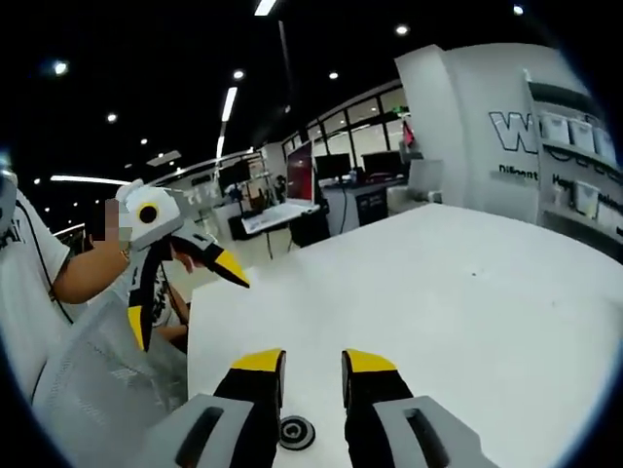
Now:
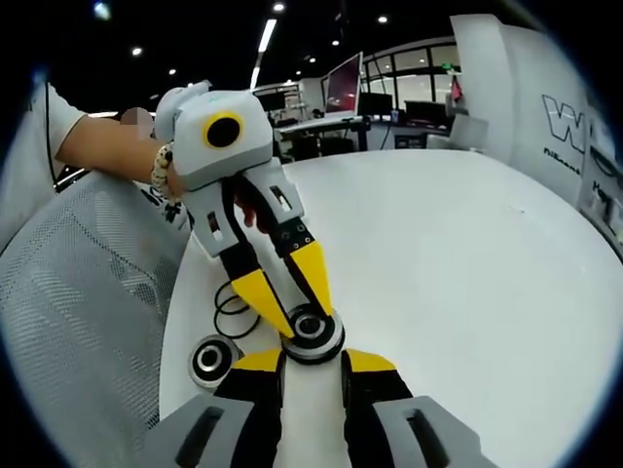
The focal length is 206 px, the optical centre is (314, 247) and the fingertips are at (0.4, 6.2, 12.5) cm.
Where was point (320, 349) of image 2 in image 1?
[299, 444]
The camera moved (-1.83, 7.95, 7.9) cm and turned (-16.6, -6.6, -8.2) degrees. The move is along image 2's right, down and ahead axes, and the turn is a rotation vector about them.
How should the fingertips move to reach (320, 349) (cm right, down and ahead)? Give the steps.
Match in image 1: (299, 444)
Lens distortion: too large to triangulate
Depth ≈ 11.3 cm
Right of the camera ≈ 0.4 cm
Down from the camera ≈ 6.1 cm
Offset = (right, down, depth) - fingertips = (0.4, 6.1, 11.3) - (0.4, 6.2, 12.5) = (0.0, -0.1, -1.2) cm
Is that point where the fingertips would close? yes
